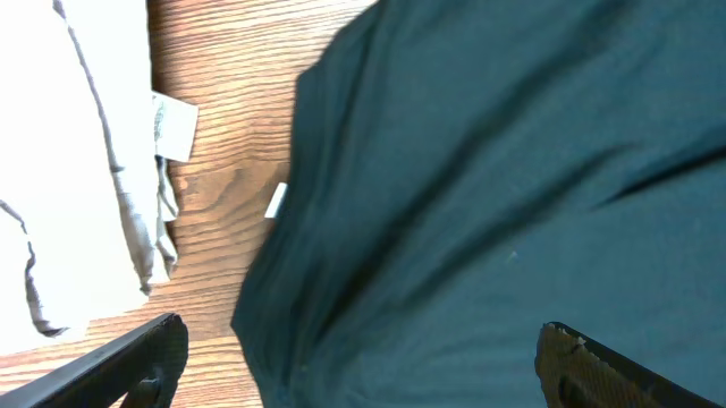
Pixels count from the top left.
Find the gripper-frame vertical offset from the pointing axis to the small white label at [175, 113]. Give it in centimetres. 2.2cm up.
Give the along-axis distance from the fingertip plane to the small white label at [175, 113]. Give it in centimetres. 16.4cm.
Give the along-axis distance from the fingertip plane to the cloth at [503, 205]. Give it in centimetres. 16.1cm.
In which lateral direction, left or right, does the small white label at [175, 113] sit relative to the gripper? Left.
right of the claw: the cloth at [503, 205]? Yes.
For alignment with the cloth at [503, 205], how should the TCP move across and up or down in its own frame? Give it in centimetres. 9.8cm right; 4.1cm down.
